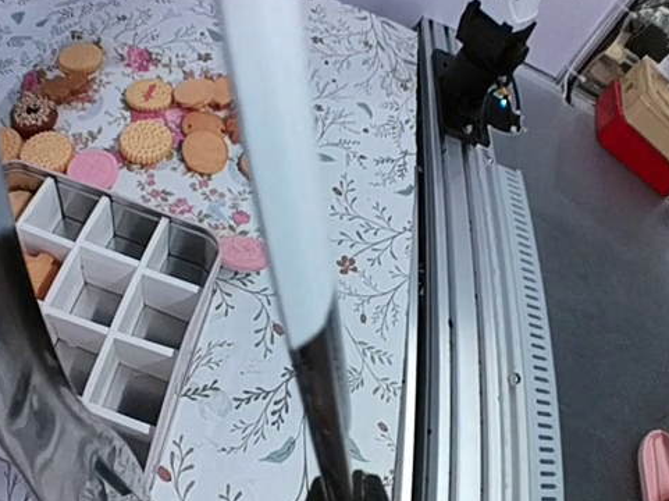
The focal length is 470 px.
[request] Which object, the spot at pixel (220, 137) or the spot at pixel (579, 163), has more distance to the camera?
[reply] spot at pixel (579, 163)
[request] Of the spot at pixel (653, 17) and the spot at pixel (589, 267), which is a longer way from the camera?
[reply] spot at pixel (653, 17)
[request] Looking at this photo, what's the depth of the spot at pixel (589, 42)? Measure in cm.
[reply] 70.6
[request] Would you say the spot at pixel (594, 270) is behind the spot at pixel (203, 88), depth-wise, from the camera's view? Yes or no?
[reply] Yes
